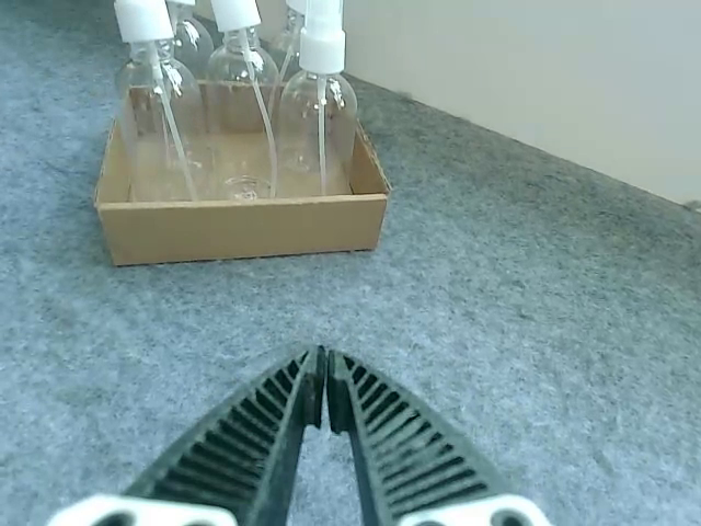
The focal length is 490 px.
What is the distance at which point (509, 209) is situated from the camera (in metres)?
0.366

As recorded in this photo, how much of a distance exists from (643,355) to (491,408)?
103 millimetres

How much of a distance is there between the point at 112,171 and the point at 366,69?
30.4cm

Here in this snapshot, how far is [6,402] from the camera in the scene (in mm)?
208

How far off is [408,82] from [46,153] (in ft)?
1.041

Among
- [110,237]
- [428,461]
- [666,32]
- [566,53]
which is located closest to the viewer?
[428,461]

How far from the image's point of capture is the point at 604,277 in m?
0.321

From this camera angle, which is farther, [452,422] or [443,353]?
[443,353]

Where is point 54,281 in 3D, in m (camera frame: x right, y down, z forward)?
(-0.162, 0.009, 0.260)

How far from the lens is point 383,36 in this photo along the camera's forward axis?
0.476m

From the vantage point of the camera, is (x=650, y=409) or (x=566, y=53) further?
(x=566, y=53)

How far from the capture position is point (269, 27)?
546mm

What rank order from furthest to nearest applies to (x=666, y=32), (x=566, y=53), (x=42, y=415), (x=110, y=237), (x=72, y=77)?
1. (x=72, y=77)
2. (x=566, y=53)
3. (x=666, y=32)
4. (x=110, y=237)
5. (x=42, y=415)

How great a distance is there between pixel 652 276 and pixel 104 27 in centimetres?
56.6

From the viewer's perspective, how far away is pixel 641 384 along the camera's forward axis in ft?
0.855

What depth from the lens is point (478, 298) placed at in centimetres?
29.3

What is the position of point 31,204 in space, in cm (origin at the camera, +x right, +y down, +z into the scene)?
(-20.2, -3.6, 30.1)

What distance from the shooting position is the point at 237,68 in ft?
0.883

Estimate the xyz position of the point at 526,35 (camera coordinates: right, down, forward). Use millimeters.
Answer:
(134, -187, 406)

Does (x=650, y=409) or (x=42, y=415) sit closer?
(x=42, y=415)

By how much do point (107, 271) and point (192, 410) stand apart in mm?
103

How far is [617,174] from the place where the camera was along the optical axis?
0.420 meters

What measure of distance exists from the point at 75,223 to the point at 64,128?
0.387ft
